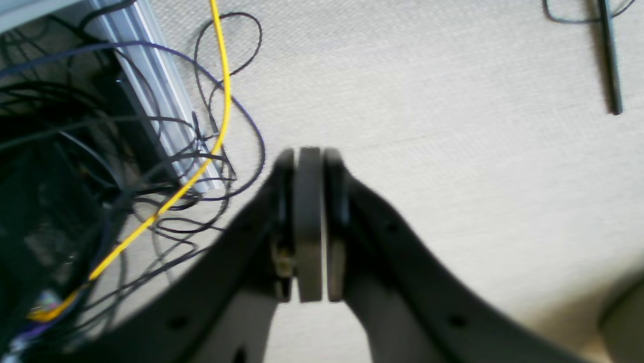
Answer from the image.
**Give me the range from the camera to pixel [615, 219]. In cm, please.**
Approx. 89.4 centimetres

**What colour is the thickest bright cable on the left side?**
It is yellow.

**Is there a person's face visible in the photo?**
No, there is no face in view.

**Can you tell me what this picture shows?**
It shows a pale, speckled surface with a blurry dark gripper at the bottom, a tangle of dark wires with a yellow cable beside a silvery metal bar on the left, and a thin dark rod at the upper right.

